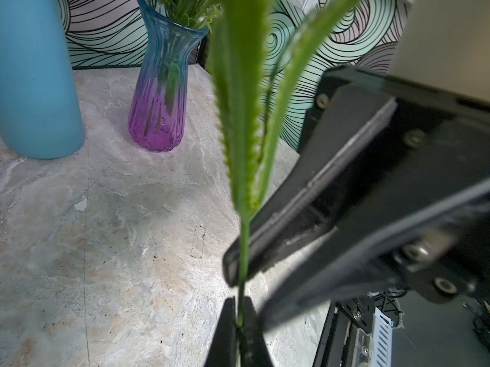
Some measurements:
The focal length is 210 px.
Should a gripper that must stay clear of the blue vase at (13, 29) avoid moving right from the purple vase at (159, 103), as seen by the camera?
(A) no (B) yes
=> (A)
Is it true that the purple vase at (159, 103) is anywhere but the left half of the image?
(A) no (B) yes
=> (A)
Cropping slivers off the image's lower edge, which object is lost sooner, the blue vase at (13, 29) or the purple vase at (159, 103)?
(A) the purple vase (B) the blue vase
=> (A)
With y growing downward, would a filter keeping objects whose y is smaller than the y of the blue vase at (13, 29) keep the purple vase at (159, 103)?
(A) no (B) yes
=> (A)
If the blue vase at (13, 29) had to be moved to sit on the centre marker, should it go right or left?
(A) right (B) left
=> (A)
